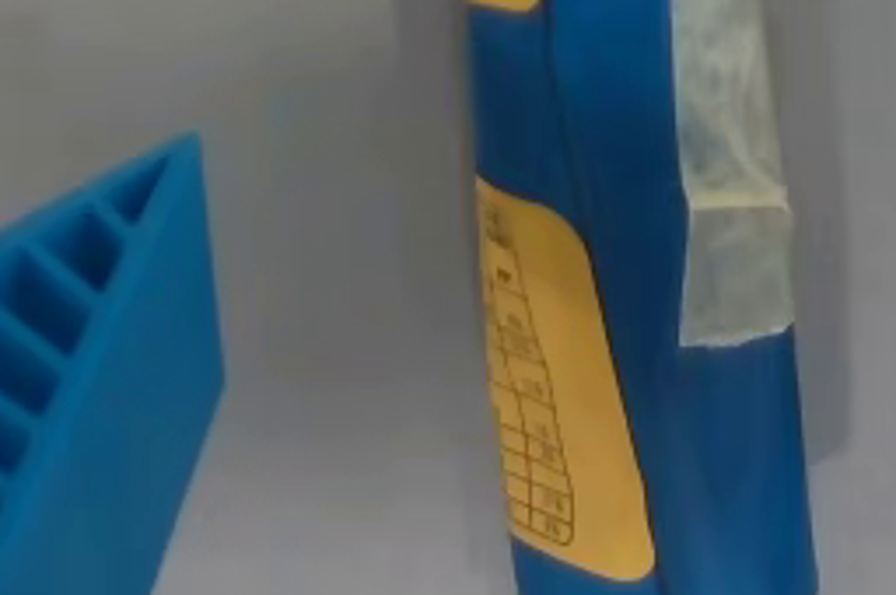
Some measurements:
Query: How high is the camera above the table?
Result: 234 mm
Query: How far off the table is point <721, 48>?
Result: 32 mm
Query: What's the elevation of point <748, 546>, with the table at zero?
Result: 31 mm
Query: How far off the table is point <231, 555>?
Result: 0 mm
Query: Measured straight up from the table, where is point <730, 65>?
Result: 32 mm
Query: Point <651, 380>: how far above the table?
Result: 32 mm
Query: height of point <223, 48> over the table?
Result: 0 mm
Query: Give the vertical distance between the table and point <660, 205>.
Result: 34 mm
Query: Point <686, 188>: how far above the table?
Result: 34 mm
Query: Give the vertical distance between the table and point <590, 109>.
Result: 33 mm
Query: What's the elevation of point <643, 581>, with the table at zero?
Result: 30 mm
